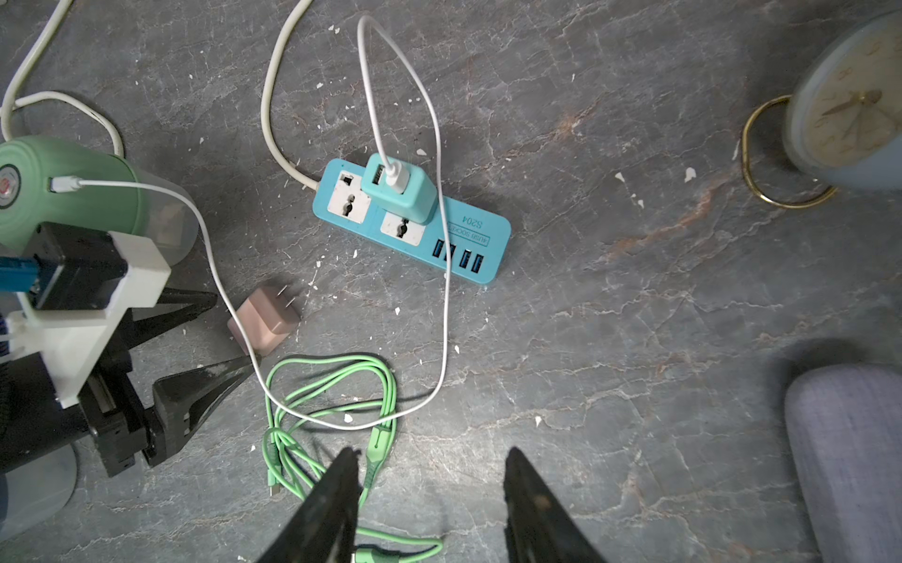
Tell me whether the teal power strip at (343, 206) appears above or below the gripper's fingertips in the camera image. above
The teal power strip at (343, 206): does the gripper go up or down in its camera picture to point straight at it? up
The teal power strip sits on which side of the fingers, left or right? left
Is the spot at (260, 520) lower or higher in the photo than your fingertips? lower
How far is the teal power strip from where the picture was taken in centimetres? 25.6 centimeters
